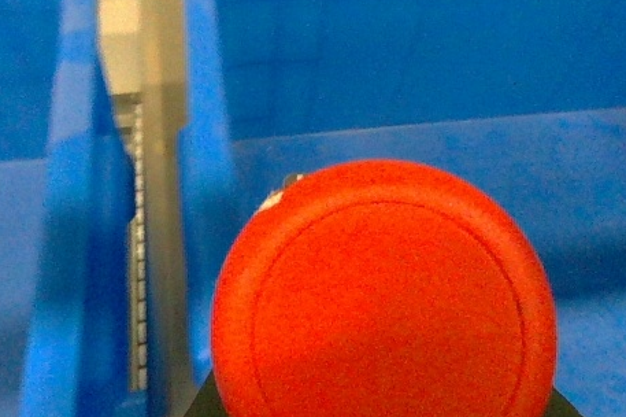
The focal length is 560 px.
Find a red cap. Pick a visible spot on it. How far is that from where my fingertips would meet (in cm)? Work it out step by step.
Where the fingertips would meet: pixel (356, 299), depth ~ 10.0 cm
Red cap: pixel (384, 323), depth ~ 6.3 cm
Forward = object depth - fingertip depth = 6.3 - 10.0 = -3.7 cm
Right of the fingertips ~ 0.0 cm
Down from the fingertips ~ -0.6 cm
Distance = sqrt(forward**2 + right**2 + down**2) = sqrt((-3.7)**2 + 0.0**2 + (-0.6)**2) = 3.7 cm
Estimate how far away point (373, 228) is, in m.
0.063
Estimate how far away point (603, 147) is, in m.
0.450
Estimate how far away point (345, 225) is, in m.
0.063
